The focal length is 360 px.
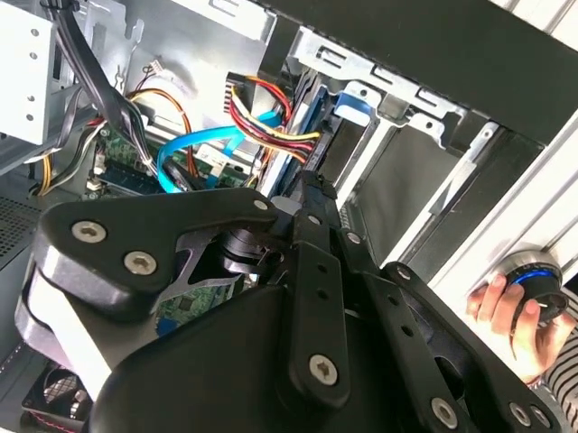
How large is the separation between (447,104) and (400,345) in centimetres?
11.8

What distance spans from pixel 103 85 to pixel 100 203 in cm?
15.3

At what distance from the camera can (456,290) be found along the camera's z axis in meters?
0.433

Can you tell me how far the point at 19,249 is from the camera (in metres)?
0.292

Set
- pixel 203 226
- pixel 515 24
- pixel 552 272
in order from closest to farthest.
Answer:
pixel 203 226
pixel 515 24
pixel 552 272

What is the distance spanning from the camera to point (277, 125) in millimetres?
239

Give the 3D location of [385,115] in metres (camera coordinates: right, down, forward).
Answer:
(0.048, -0.049, 0.176)

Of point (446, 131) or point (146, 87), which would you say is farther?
point (146, 87)

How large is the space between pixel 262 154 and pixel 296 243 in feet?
0.607

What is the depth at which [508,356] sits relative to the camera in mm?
390

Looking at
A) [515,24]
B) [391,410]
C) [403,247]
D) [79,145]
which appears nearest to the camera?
[391,410]

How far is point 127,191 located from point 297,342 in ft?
1.030

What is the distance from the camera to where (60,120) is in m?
0.251

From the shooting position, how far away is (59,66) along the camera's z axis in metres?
0.298

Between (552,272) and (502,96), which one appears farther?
(552,272)

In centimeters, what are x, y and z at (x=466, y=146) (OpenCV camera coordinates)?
(8.2, -3.1, 16.3)

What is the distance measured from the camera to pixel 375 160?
1.121ft

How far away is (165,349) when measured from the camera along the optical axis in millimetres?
60

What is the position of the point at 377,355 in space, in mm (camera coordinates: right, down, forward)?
(20, 32, 81)

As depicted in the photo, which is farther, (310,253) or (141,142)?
(141,142)

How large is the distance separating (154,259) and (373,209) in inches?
10.01

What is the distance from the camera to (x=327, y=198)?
148 millimetres

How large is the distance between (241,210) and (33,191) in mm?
334
